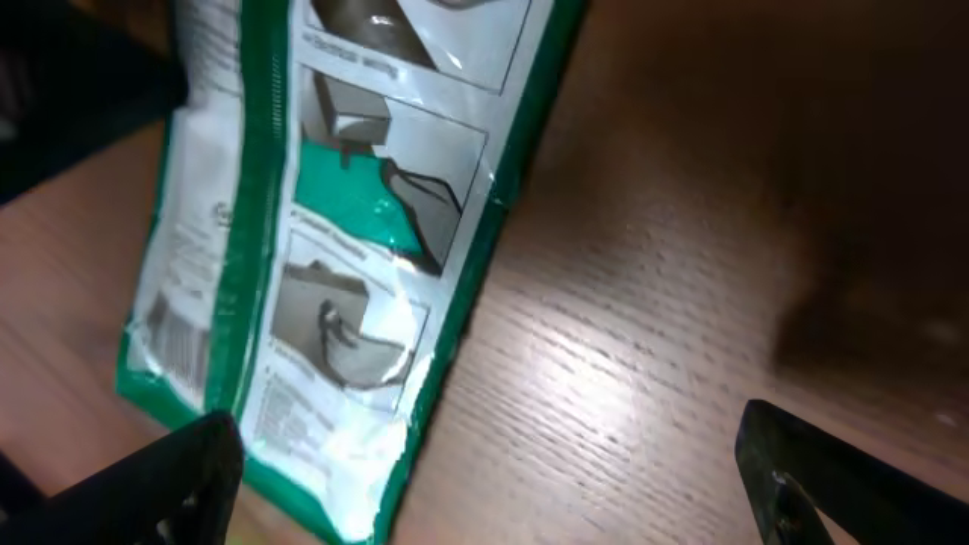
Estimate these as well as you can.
### How far must I push the gripper forward so the fingertips line up with the package at (350, 227) in centimetres? Round it.
7 centimetres

### Aligning with the package at (350, 227). Lateral correction? Vertical correction in centimetres? Round it.
Left 4 centimetres, up 2 centimetres

